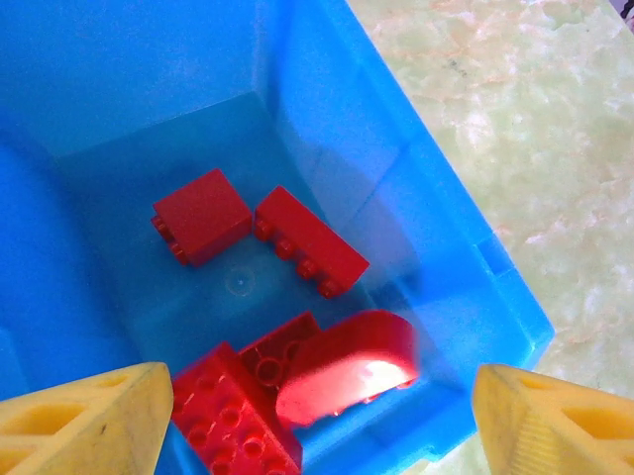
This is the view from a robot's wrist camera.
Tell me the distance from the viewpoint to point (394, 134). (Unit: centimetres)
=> 14.1 centimetres
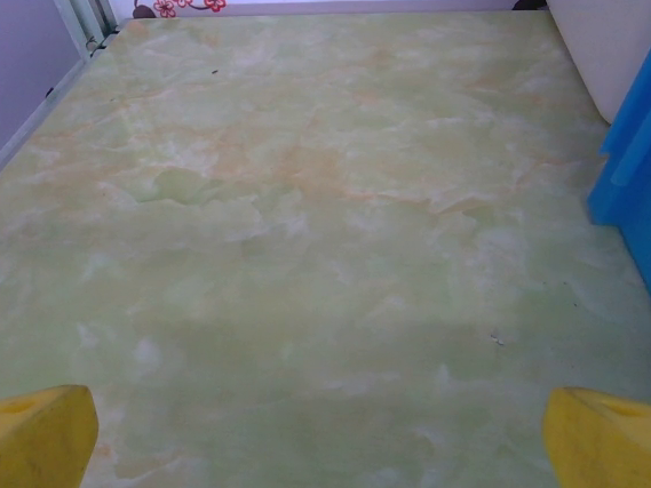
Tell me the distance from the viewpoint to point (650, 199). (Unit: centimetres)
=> 18.0 centimetres
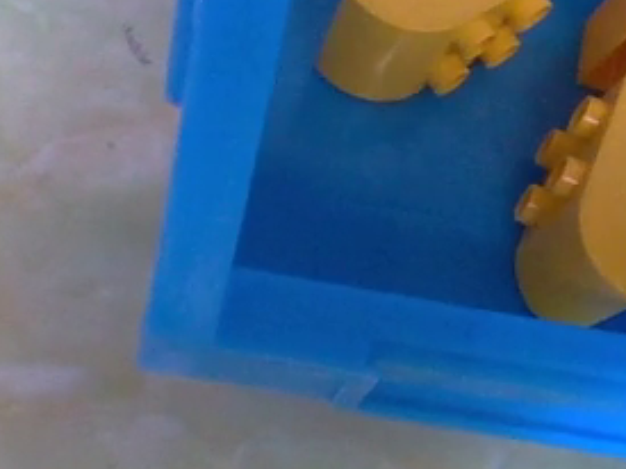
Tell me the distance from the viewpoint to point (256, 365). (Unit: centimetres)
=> 15.6 centimetres
